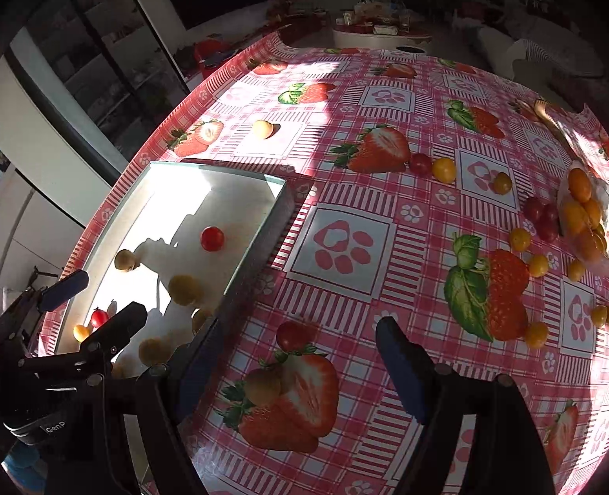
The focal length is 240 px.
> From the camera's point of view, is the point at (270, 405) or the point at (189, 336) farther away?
The point at (189, 336).
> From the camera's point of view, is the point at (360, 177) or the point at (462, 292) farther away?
The point at (360, 177).
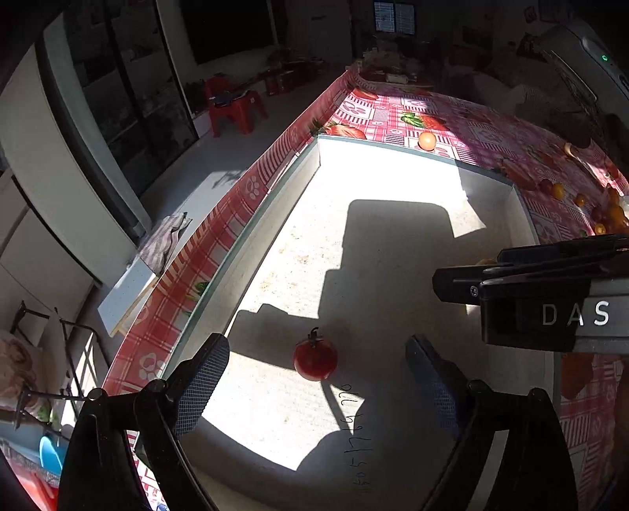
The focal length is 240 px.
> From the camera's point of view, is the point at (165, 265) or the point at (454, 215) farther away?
The point at (165, 265).
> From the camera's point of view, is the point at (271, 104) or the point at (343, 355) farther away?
The point at (271, 104).
